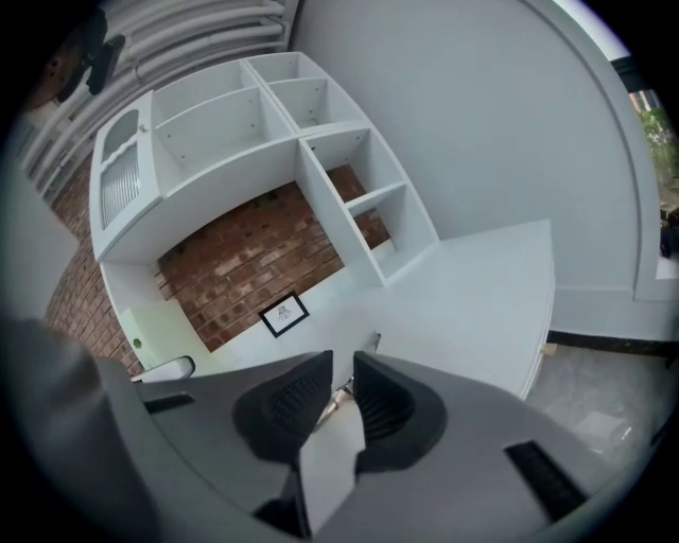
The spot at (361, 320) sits 36.1 cm from the camera.
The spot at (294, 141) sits 38.6 cm from the camera.
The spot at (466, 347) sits 15.4 cm from the camera.
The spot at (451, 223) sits 50.5 cm from the camera.
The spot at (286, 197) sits 66.2 cm from the camera.
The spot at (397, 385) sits 6.3 cm from the camera.
